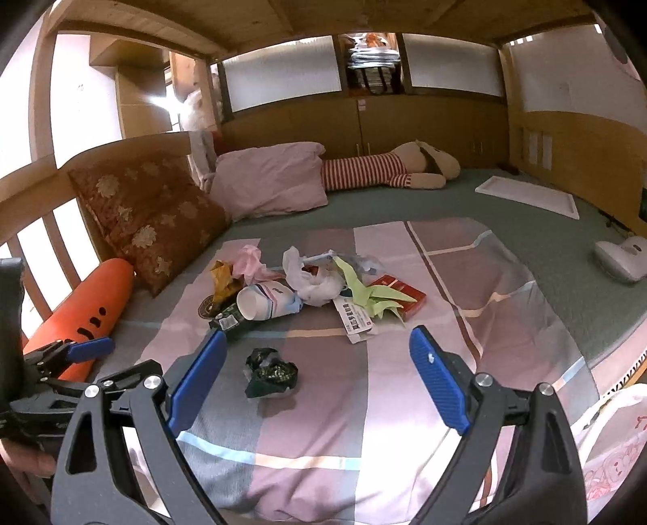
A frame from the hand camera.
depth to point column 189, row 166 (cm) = 102.0
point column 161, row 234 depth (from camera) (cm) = 57.3
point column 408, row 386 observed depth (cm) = 26.1
